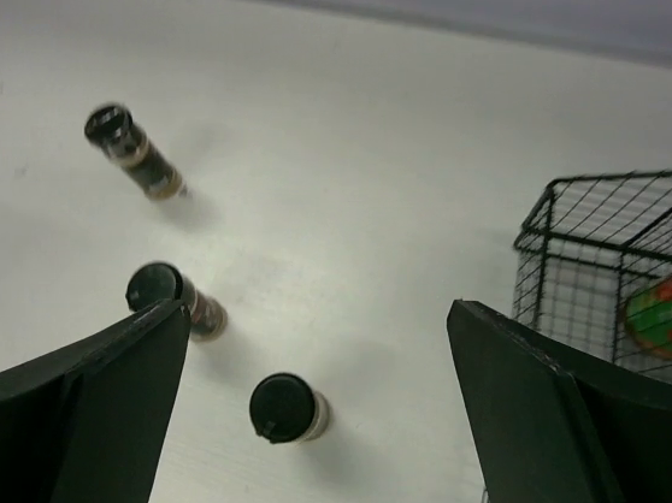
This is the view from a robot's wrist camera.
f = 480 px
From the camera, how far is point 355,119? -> 47.8 cm.
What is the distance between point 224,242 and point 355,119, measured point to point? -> That's roughly 18.0 cm.
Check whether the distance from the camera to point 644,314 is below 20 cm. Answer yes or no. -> No.
